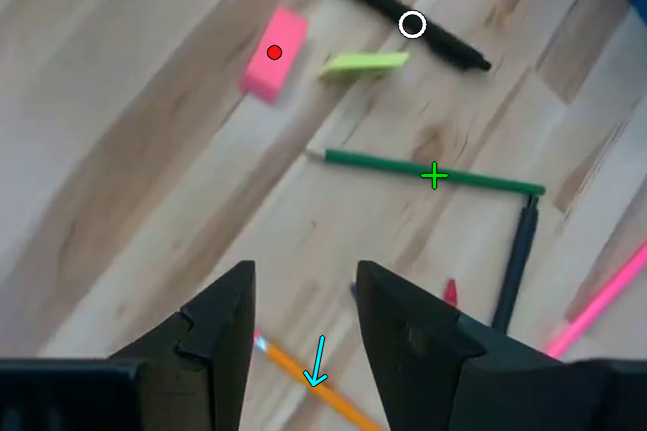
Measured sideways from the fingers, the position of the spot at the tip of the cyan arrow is 1.1cm right.
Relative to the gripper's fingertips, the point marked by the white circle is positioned 7.3cm right, 8.0cm up and 17.4cm forward.
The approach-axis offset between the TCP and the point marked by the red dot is 14.4cm.
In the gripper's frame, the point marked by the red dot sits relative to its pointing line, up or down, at 6.2cm up.
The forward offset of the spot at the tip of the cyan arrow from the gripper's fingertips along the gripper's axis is 8.9cm.
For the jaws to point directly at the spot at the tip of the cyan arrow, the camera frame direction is down.
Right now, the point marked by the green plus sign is 17.6cm from the gripper tips.
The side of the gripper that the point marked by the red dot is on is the left.
